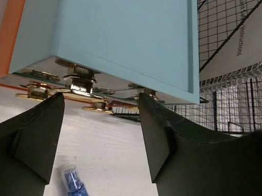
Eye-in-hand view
Along the tool axis, the drawer box at pixel column 122, row 14 sits beyond the tool tip by 4.1 cm.
Measured sideways from the fingers, the position of the drawer box at pixel column 122, row 14 is 1.7 cm to the right.
